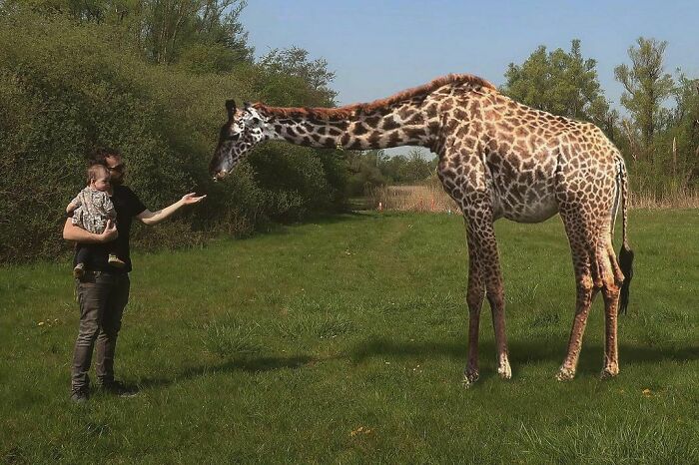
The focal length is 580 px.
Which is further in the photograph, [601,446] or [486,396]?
[486,396]

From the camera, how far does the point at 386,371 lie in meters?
6.57

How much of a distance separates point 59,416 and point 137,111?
13895 mm

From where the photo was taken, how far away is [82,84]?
53.9 ft

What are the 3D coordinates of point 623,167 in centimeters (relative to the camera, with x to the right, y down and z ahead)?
(294, -70, 618)

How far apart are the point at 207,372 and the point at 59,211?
1028 centimetres

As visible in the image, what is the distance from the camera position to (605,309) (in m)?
6.07

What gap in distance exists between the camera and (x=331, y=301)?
1056cm

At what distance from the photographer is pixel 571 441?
4.25m

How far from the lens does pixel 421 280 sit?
12953 mm

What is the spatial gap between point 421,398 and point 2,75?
14.1m

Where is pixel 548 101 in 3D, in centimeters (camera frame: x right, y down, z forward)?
(2072, -1366, 5988)

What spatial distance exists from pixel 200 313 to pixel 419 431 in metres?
6.01

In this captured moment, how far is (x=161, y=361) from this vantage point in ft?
23.3

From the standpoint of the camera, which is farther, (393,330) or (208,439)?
(393,330)

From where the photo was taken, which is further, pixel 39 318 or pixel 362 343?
pixel 39 318

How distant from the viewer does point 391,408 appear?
5.41 metres

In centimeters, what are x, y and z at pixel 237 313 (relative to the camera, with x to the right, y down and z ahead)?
(-191, 138, 978)

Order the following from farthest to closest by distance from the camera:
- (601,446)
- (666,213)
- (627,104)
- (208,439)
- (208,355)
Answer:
1. (627,104)
2. (666,213)
3. (208,355)
4. (208,439)
5. (601,446)

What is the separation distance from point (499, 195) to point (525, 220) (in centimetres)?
45

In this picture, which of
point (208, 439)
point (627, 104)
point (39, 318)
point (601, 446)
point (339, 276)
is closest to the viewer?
point (601, 446)

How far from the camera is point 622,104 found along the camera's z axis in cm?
4816

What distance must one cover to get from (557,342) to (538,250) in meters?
9.49
